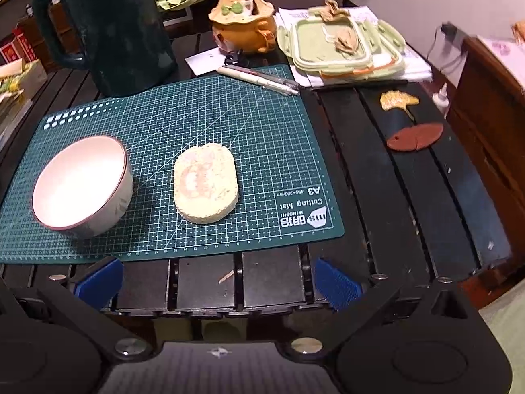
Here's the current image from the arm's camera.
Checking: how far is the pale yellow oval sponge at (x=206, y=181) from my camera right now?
0.300 m
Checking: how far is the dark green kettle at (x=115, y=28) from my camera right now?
0.377 m
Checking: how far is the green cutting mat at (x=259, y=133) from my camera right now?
0.350 m
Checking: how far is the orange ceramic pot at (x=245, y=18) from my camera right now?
0.406 m
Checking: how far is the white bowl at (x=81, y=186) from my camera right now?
0.265 m
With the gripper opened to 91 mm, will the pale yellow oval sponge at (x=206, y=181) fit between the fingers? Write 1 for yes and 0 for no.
1
